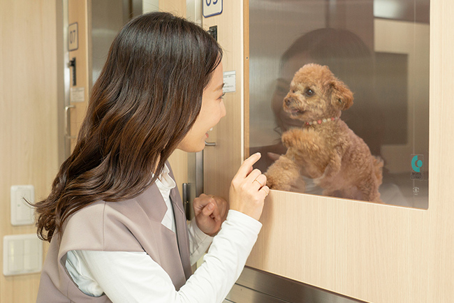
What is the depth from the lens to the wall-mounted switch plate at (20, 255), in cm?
159.3
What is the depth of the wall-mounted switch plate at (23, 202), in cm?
157.9
